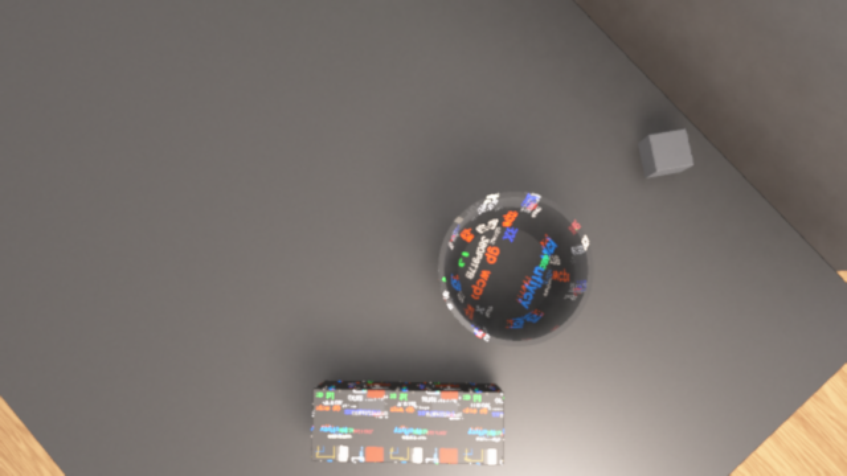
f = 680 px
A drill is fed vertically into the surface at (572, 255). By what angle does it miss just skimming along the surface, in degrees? 8 deg
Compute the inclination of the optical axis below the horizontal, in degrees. 84 deg
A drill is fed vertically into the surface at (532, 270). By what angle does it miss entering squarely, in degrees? 0 deg
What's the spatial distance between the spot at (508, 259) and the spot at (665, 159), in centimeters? 17.6 centimetres
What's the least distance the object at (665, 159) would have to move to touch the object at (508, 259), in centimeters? 10.7 centimetres
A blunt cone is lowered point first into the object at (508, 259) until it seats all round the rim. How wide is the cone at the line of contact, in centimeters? 12.3 centimetres
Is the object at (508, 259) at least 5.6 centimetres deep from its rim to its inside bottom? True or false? true
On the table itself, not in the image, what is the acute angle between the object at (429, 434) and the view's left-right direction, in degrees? 1 deg
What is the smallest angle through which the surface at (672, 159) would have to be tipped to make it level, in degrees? 1 deg
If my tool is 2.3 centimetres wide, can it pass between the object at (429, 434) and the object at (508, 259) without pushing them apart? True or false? true
